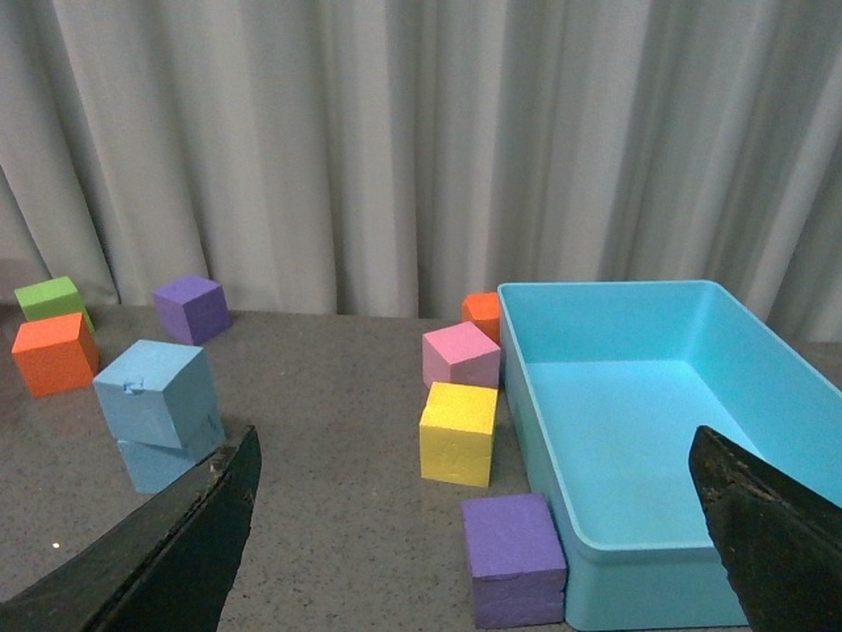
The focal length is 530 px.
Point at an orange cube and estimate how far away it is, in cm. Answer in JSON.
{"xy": [54, 349], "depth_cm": 54.6}
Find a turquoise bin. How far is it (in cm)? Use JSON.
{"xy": [619, 368], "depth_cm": 59.6}
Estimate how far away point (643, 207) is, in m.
0.67
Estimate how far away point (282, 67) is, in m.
0.56
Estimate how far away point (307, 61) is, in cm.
56.7
